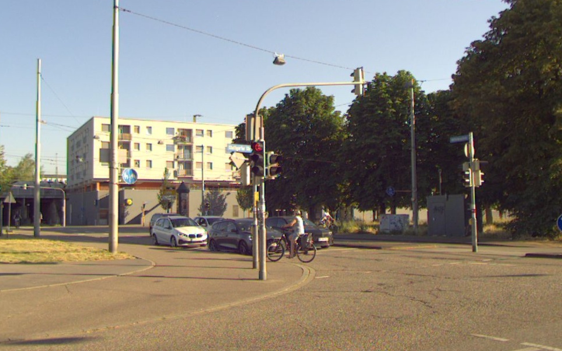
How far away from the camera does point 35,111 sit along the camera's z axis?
33.2 metres

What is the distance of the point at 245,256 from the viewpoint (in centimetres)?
1839

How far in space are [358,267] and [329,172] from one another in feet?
132

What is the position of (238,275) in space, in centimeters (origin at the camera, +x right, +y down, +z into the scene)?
(-101, 227, 1347)

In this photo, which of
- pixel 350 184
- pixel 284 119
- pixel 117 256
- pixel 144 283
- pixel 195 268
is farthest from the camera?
pixel 350 184

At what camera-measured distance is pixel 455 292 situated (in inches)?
408

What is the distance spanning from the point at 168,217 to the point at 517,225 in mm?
20397

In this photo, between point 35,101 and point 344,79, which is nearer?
point 344,79

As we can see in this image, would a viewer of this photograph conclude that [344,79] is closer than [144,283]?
No

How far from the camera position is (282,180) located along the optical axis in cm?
5916

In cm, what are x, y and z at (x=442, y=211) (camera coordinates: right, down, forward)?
(1045, 226, 3828)

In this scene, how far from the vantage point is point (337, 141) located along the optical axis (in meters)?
59.3

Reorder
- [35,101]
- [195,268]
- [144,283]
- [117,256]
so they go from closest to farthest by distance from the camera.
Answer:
[144,283] < [195,268] < [117,256] < [35,101]

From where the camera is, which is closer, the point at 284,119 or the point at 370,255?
the point at 370,255

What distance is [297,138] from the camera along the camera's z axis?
55.2 metres

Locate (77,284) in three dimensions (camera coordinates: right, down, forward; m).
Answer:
(-4.23, 2.18, 11.63)

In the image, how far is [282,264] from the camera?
16102mm

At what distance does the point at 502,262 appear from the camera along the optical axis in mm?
15530

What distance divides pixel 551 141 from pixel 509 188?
20.0ft

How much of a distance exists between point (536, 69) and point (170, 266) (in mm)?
25940

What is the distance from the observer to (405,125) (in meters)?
49.9

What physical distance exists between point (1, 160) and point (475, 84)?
94.4 feet

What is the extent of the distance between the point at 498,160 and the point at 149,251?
81.5ft
